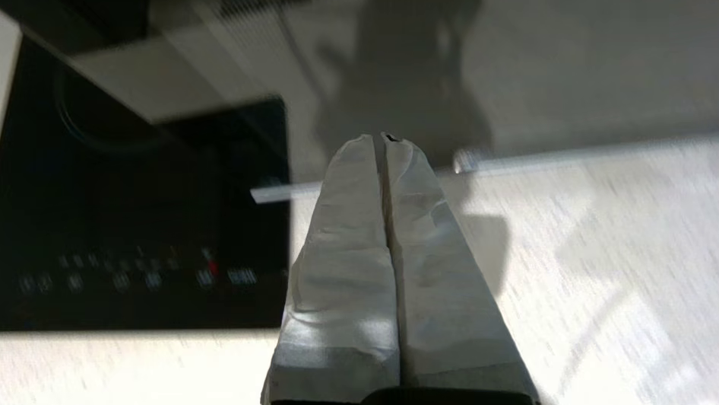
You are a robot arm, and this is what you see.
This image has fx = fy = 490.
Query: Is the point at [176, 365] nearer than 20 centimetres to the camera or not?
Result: No
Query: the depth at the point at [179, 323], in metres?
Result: 0.366 metres, roughly.
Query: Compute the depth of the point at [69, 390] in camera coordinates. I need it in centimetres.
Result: Estimated at 37.4 centimetres.
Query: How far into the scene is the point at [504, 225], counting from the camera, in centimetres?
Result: Approximately 34.3 centimetres.
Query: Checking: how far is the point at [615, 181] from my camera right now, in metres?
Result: It's roughly 0.336 metres from the lens.
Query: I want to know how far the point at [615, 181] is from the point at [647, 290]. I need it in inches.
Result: About 2.8 inches.
